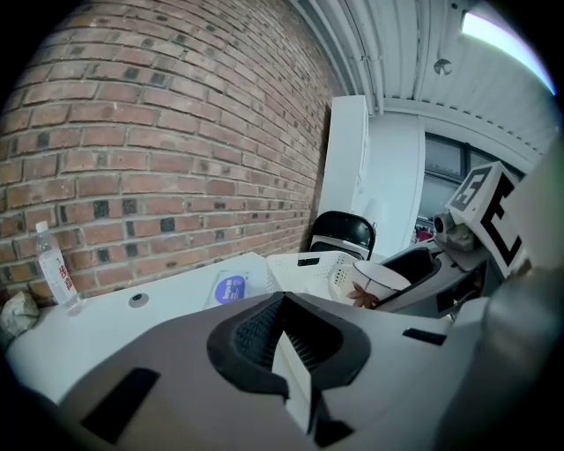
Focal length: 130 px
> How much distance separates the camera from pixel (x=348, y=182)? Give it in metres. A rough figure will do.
0.84 m
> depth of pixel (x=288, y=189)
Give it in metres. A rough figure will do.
0.74 m
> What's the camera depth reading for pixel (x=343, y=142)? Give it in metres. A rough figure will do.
0.82 m
